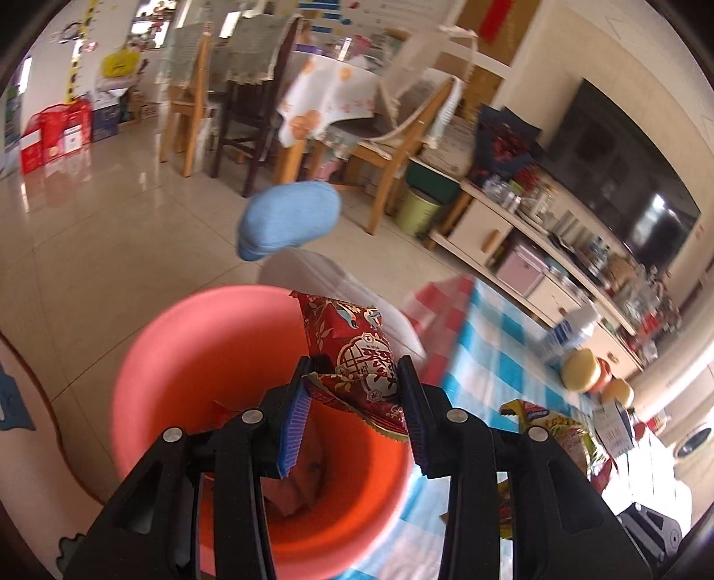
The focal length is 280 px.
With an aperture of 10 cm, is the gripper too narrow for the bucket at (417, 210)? yep
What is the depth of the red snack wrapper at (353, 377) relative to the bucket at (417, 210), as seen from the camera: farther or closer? closer
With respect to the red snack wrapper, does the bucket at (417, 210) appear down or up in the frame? up
